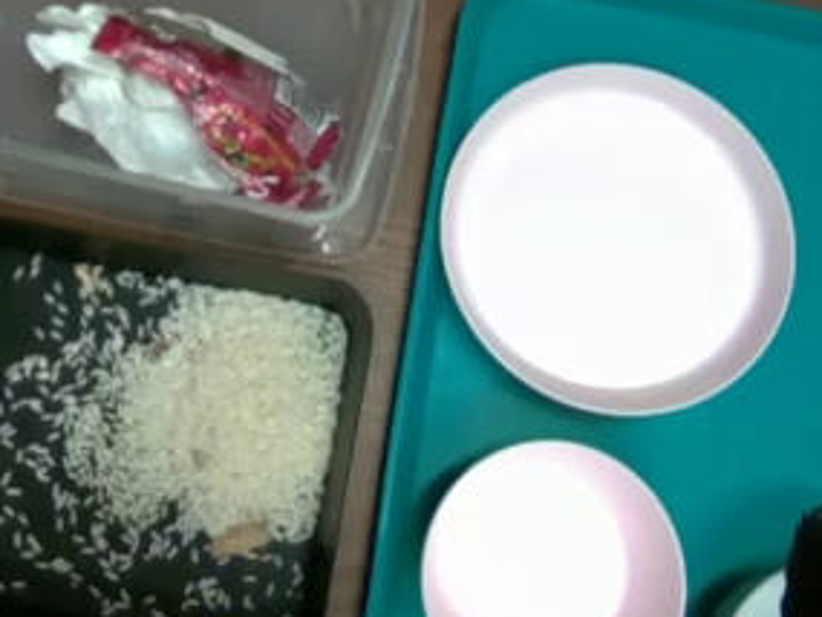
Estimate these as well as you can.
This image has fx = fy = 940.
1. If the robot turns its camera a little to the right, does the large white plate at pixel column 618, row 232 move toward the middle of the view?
yes
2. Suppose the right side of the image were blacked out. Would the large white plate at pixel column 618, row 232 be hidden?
yes
